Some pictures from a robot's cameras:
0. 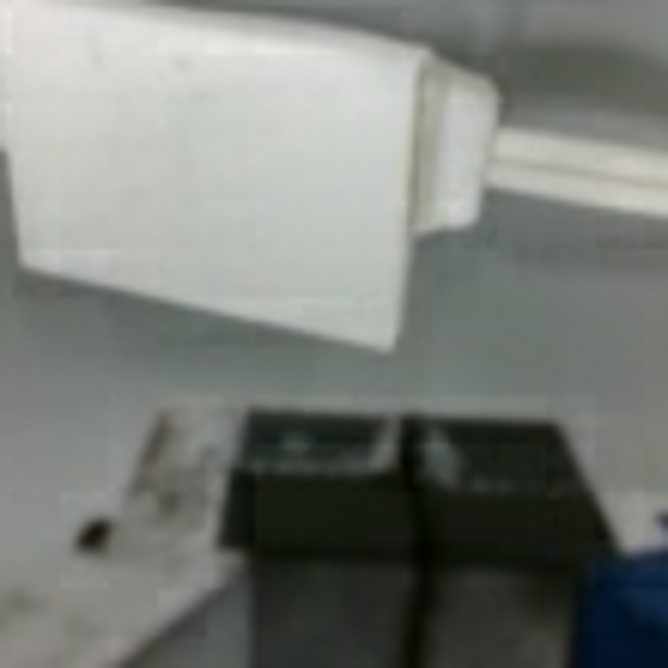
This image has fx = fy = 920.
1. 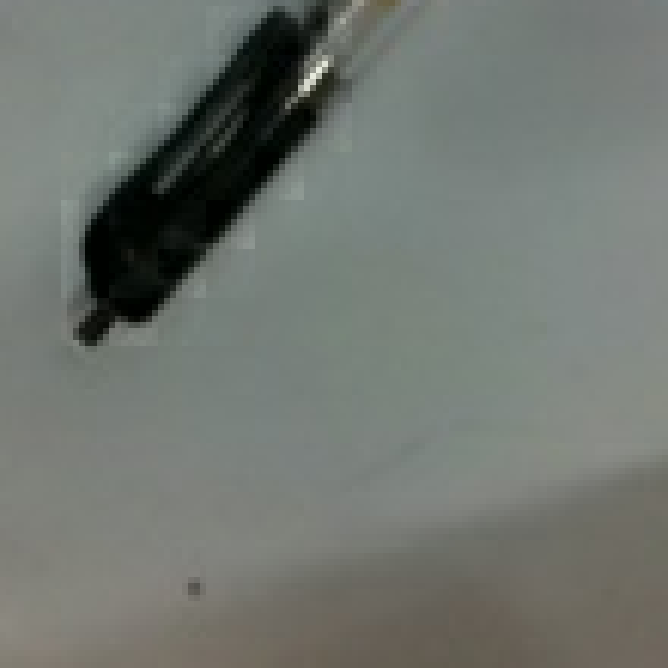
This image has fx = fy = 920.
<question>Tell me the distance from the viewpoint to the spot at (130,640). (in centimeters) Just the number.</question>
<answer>17.8</answer>
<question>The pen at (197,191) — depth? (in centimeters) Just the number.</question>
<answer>13.8</answer>
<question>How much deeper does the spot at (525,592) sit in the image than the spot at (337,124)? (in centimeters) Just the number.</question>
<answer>3.2</answer>
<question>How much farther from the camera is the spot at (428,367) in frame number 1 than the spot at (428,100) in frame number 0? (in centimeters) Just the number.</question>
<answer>6.5</answer>
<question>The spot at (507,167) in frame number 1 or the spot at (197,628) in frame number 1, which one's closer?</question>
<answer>spot at (507,167) in frame number 1</answer>
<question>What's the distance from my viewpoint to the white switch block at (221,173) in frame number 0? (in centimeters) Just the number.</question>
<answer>9.2</answer>
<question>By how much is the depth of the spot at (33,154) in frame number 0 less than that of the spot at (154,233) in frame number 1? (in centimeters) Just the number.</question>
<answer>4.6</answer>
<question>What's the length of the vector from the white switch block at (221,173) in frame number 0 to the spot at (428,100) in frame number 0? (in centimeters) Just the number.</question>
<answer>2.2</answer>
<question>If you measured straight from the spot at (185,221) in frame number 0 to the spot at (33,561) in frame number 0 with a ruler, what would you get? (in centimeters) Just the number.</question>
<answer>8.6</answer>
